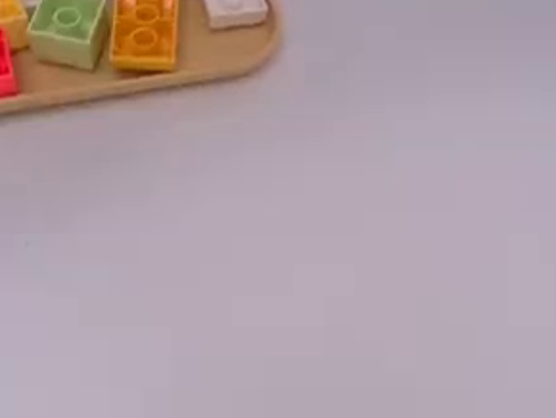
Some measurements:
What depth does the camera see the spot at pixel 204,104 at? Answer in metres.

About 0.402 metres from the camera.

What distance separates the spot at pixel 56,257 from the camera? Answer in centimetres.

The camera is 34.6 centimetres from the spot at pixel 56,257.

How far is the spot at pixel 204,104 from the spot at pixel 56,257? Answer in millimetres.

roughly 114 millimetres

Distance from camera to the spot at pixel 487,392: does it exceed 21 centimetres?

yes

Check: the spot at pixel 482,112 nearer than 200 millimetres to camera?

no

